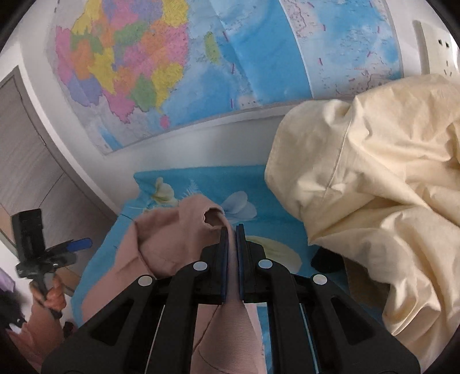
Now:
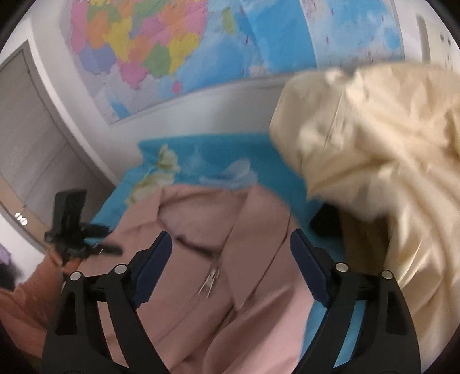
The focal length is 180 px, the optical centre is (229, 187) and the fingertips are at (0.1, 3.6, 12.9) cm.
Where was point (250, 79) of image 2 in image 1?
[240, 112]
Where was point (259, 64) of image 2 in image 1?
[248, 94]
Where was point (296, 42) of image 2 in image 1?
[287, 66]
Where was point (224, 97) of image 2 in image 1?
[215, 131]
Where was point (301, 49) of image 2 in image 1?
[293, 73]
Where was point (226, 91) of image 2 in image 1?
[216, 125]
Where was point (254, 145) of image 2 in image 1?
[250, 178]
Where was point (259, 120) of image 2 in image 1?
[253, 154]
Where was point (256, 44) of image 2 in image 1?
[243, 73]
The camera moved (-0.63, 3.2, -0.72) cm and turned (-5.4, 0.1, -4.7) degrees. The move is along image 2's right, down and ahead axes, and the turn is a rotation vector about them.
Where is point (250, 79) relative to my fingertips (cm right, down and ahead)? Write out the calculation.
Match in image 1: (240, 112)
Lens distortion: too large to triangulate
Depth: about 21.5 cm
Right of the camera: about 2.9 cm
Down from the camera: about -14.9 cm
Offset = (right, down, depth) - fingertips = (2.9, -14.9, 21.5) - (0.1, 3.6, 12.9) = (2.8, -18.5, 8.6) cm
Between the fingers? no
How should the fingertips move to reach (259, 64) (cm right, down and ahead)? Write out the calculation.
Match in image 1: (248, 94)
Lens distortion: too large to triangulate
Depth: about 18.9 cm
Right of the camera: about 3.9 cm
Down from the camera: about -15.9 cm
Offset = (right, down, depth) - fingertips = (3.9, -15.9, 18.9) - (0.1, 3.6, 12.9) = (3.8, -19.5, 6.0) cm
Between the fingers? no
